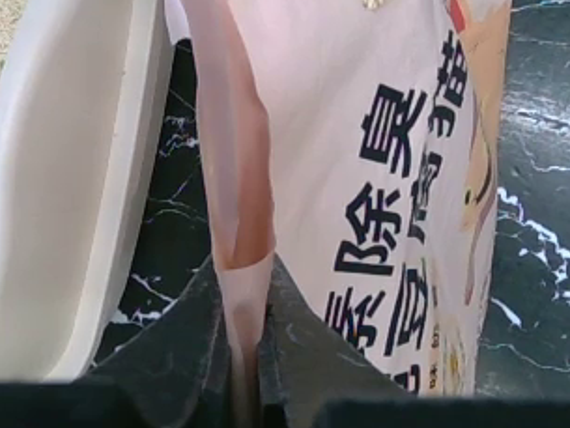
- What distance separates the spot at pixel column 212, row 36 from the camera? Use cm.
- 11.2 centimetres.
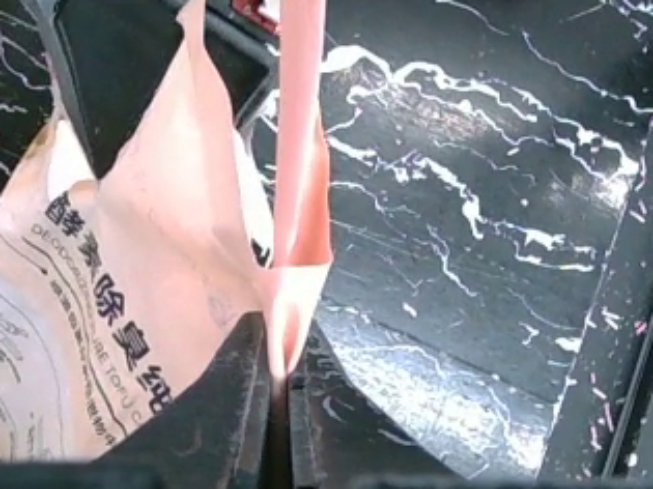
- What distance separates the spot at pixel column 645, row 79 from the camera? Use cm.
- 46.3 centimetres.
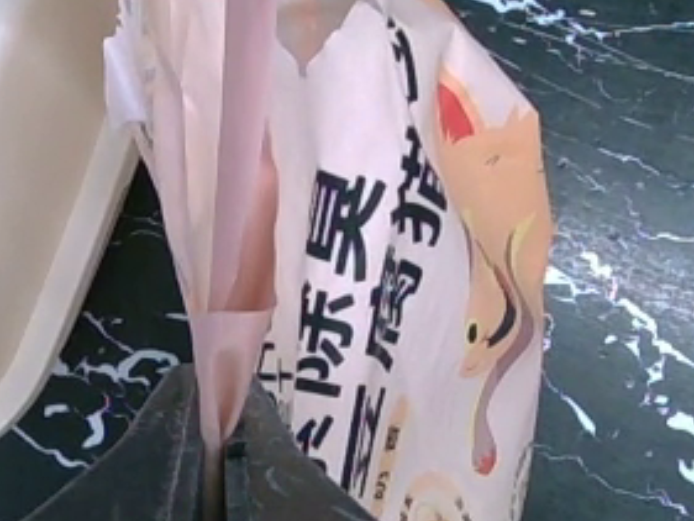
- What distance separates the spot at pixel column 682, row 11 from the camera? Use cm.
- 39.9 centimetres.
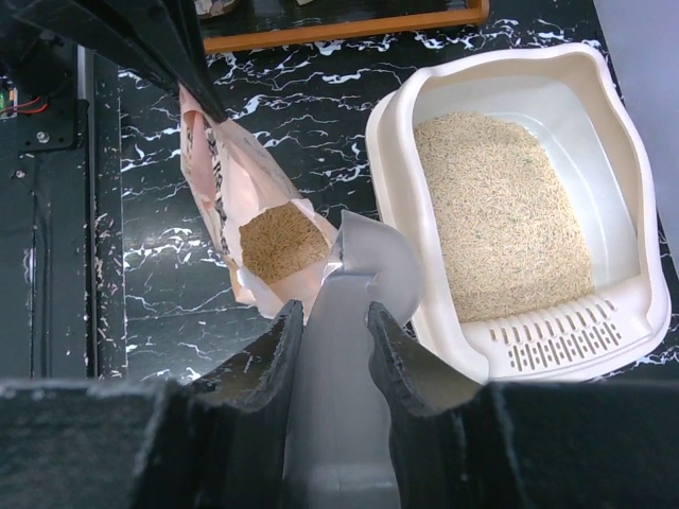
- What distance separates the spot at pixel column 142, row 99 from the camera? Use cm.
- 55.3 centimetres.
